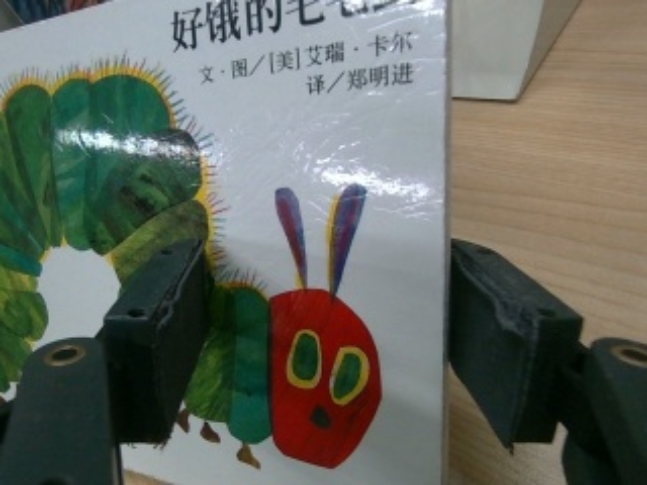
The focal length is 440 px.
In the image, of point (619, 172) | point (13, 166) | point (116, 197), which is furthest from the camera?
point (619, 172)

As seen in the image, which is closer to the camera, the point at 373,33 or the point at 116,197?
the point at 373,33

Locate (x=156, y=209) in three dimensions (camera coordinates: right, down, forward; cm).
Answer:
(-4.1, -0.8, 10.5)

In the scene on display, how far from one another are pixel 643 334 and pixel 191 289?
0.117 m

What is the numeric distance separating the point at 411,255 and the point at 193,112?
0.167ft

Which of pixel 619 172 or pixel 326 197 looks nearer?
pixel 326 197

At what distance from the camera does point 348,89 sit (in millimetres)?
76

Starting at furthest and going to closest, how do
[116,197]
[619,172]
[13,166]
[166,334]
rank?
1. [619,172]
2. [13,166]
3. [116,197]
4. [166,334]

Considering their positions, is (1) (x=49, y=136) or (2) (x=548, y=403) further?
(1) (x=49, y=136)

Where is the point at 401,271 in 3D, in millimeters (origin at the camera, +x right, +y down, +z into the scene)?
(13, 5, 79)

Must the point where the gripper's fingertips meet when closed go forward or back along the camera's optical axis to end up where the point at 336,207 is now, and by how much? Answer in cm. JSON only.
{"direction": "back", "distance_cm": 3.3}

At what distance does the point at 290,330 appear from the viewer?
0.296ft

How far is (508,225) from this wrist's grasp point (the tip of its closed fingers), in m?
0.078

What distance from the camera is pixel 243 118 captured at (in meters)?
0.083

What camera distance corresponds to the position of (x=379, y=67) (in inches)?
2.94

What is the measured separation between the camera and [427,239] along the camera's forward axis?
0.077 metres

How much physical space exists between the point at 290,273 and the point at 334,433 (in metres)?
0.039

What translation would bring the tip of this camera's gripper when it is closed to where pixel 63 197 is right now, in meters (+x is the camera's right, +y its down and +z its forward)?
(-0.076, -0.020, 0.012)

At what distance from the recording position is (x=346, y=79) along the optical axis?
76 mm

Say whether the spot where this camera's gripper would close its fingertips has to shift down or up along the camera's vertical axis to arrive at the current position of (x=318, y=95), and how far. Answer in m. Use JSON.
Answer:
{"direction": "up", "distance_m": 0.032}

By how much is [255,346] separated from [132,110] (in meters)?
0.059

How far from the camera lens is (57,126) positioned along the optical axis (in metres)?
0.122

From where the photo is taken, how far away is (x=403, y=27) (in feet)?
0.239

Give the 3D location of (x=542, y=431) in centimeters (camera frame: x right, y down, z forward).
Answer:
(3.3, 2.8, 6.9)

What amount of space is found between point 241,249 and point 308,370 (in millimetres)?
31

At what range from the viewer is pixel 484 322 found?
0.074m
